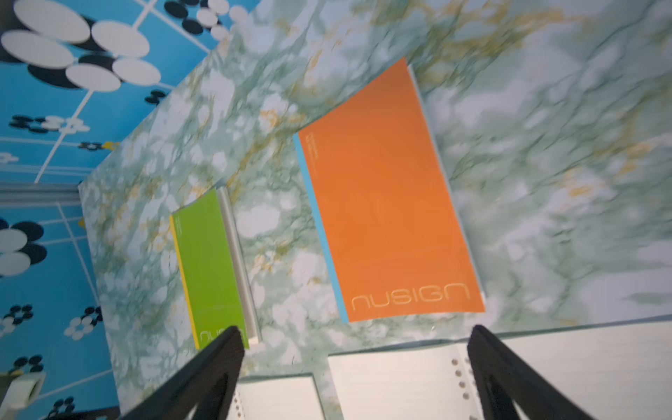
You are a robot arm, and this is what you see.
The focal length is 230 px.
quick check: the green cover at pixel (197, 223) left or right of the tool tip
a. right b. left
b
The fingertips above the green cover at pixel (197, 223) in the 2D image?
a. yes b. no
b
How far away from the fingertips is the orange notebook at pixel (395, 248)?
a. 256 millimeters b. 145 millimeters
b
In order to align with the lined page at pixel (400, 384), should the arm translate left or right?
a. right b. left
a
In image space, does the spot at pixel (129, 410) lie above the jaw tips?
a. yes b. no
b
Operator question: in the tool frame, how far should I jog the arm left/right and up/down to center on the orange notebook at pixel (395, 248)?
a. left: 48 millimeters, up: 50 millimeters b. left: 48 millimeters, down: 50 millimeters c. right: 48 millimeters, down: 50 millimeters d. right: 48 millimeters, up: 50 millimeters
c
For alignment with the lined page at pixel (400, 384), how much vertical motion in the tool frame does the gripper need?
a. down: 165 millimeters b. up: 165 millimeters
a
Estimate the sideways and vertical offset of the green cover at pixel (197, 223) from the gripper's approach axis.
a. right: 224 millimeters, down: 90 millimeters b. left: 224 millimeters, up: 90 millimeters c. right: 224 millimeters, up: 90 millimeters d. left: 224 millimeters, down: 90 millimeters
d
